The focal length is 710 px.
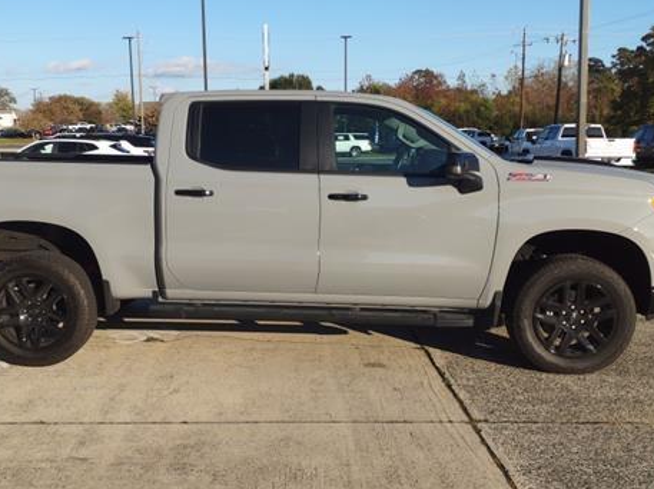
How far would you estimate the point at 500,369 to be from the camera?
5267 millimetres

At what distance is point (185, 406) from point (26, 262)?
5.41ft

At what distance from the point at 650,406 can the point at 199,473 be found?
287cm

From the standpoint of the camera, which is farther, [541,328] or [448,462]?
[541,328]

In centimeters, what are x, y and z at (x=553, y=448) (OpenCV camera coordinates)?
(124, 112, 399)

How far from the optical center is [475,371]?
17.2ft

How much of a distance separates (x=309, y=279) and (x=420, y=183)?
101cm

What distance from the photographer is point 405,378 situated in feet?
16.6

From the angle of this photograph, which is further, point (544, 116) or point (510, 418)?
point (544, 116)

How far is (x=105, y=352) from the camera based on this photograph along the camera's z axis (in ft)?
18.1

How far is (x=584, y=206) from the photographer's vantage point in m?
4.90

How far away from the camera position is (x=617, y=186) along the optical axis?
4.95m

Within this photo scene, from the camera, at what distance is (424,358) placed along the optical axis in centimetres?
551

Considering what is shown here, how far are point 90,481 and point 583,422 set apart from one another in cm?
286

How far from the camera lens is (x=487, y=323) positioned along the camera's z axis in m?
5.11

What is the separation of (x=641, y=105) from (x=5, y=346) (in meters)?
52.9

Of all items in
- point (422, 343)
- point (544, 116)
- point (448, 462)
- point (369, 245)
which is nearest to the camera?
point (448, 462)

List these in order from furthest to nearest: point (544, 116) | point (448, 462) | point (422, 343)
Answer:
point (544, 116), point (422, 343), point (448, 462)

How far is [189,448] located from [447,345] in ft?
8.56

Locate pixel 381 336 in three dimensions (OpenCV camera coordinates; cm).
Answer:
(46, 78, 605)

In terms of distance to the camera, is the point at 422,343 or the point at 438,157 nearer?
the point at 438,157

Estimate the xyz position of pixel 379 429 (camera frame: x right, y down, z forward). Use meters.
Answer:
(0.31, 1.09, 4.21)

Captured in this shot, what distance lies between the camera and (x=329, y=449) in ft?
12.9
